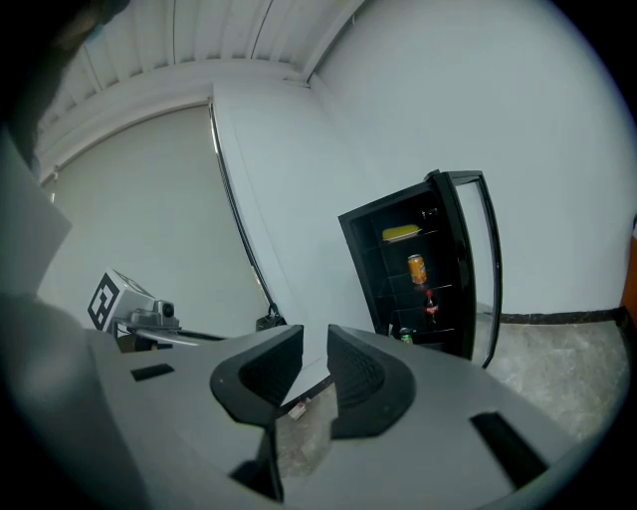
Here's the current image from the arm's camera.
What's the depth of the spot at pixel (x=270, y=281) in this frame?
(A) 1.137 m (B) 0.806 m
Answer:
B
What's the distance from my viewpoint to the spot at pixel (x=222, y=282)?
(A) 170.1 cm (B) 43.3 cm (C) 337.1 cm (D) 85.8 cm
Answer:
D
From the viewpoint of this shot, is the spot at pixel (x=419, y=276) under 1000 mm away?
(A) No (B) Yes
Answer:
B
